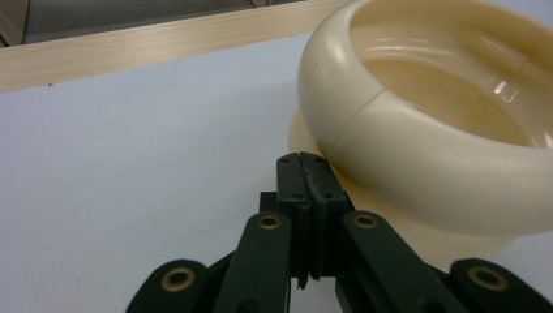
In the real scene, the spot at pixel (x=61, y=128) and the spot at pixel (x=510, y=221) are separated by 23.3 centimeters, point to point.
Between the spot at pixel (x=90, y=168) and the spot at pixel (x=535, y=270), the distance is 25.4 centimeters.
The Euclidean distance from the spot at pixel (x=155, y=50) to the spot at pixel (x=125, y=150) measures 14.2 centimeters.
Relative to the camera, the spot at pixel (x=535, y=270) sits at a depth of 15.0 centimeters.
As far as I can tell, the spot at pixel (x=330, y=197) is 8.0 centimeters from the camera.
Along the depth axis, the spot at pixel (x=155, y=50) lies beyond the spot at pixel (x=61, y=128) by 9.1 centimeters.
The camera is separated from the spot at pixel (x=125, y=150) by 17.7 centimeters.
